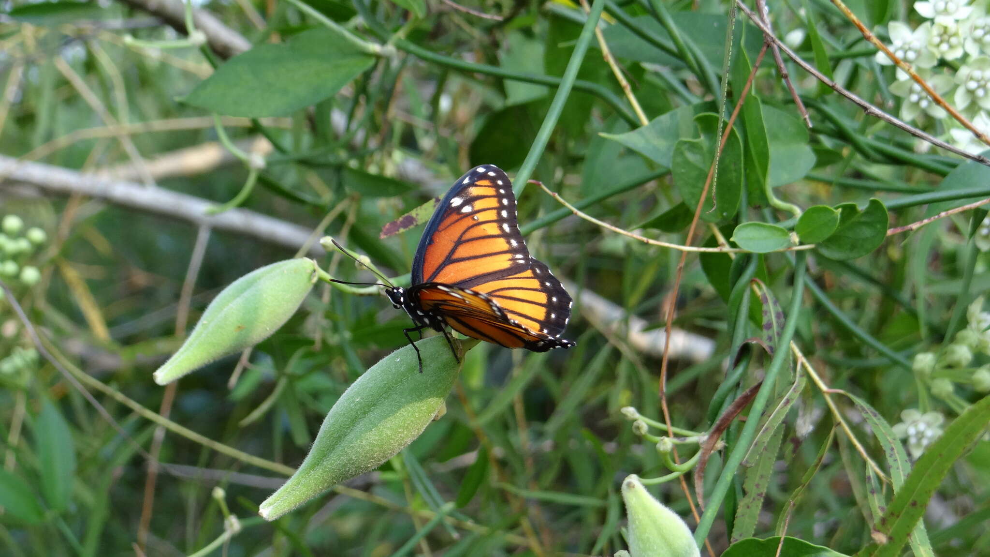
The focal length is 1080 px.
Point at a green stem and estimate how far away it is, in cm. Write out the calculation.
Position in the image: (755, 406)
Edge pixels: (700, 545), (807, 256)
Apparent span = √((807 - 700)² + (545 - 256)²) = 308 px
True span ≈ 7.1 cm
Depth = focal length × true span / apparent span = 1080 × 7.1 / 308 = 24.9 cm
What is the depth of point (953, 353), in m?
0.325
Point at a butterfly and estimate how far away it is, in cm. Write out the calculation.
Position in the image: (481, 272)
Edge pixels: (444, 196), (519, 347)
Apparent span = √((519 - 444)² + (347 - 196)²) = 169 px
True span ≈ 4.7 cm
Depth = focal length × true span / apparent span = 1080 × 4.7 / 169 = 30.0 cm
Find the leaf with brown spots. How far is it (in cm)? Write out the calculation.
Position in the image: (410, 219)
Edge pixels: (378, 237), (439, 202)
Apparent span = √((439 - 378)² + (237 - 202)²) = 70 px
True span ≈ 1.9 cm
Depth = focal length × true span / apparent span = 1080 × 1.9 / 70 = 29.3 cm
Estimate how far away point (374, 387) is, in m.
0.253
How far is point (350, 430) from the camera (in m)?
0.251
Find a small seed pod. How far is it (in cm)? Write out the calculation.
Position in the image: (371, 422)
Edge pixels: (266, 519), (476, 341)
Apparent span = √((476 - 266)² + (519 - 341)²) = 275 px
True span ≈ 6.4 cm
Depth = focal length × true span / apparent span = 1080 × 6.4 / 275 = 25.1 cm
